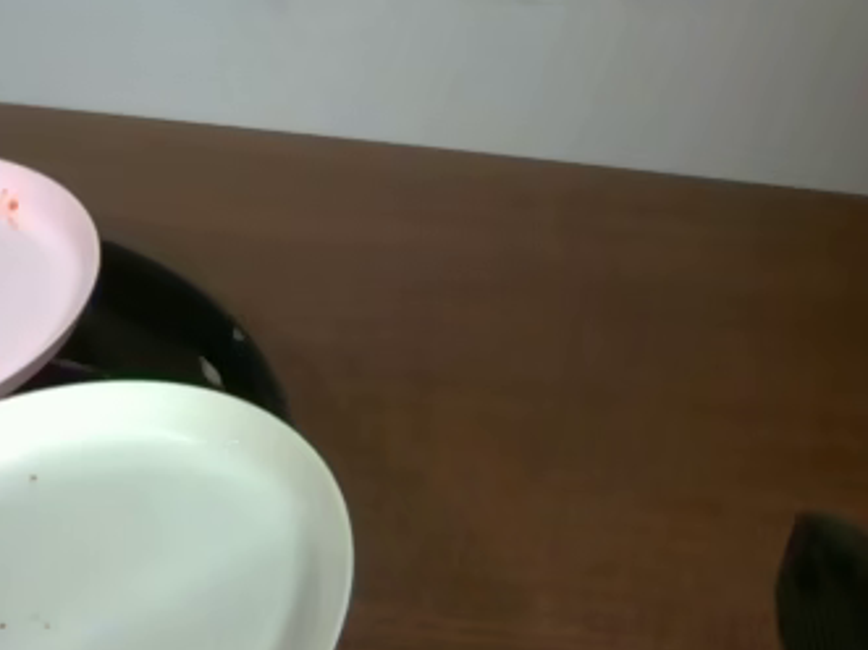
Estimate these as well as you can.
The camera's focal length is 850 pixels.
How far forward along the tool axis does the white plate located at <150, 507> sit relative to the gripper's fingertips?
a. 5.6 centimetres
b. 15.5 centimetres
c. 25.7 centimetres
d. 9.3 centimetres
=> b
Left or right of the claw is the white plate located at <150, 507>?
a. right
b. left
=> b
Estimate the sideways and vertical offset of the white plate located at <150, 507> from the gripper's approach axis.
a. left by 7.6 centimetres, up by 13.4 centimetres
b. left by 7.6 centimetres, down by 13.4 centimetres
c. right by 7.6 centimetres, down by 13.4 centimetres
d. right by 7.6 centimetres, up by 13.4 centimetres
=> b
